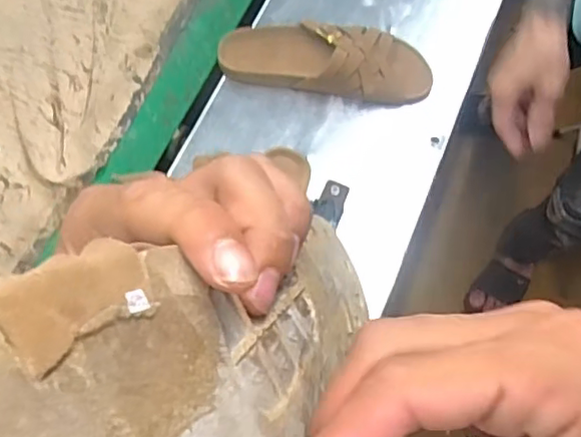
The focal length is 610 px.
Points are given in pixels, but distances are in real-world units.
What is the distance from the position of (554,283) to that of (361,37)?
40.25 inches

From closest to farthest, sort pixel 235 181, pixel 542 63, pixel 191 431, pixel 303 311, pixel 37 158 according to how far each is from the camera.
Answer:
pixel 191 431 < pixel 235 181 < pixel 303 311 < pixel 542 63 < pixel 37 158

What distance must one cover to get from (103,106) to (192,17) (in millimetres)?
177

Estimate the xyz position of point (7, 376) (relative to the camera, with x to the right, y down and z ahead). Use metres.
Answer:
(-0.048, 0.027, 0.104)

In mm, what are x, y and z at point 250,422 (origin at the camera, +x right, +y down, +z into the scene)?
(-11, 55, 166)

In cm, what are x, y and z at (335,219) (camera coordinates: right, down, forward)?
(5.2, 0.1, 70.7)

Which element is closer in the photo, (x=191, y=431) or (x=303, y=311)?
(x=191, y=431)

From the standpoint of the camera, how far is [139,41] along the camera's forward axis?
809 mm

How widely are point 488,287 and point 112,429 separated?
1458 mm

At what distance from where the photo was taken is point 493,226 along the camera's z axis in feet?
4.833

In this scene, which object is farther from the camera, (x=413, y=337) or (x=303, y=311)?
(x=303, y=311)

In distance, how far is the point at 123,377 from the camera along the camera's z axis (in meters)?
0.128

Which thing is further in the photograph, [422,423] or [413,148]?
[413,148]

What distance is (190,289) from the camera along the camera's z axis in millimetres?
168

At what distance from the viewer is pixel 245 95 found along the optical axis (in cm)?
77.9

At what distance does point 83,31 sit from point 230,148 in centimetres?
26.9

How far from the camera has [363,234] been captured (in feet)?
2.335

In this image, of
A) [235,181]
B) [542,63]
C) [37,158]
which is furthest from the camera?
[37,158]

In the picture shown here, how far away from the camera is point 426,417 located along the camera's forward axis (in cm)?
15.7

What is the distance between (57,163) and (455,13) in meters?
0.564

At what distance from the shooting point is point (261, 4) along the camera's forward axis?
837 mm

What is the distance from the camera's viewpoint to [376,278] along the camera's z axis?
2.244 feet

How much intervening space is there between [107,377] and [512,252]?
1430 millimetres
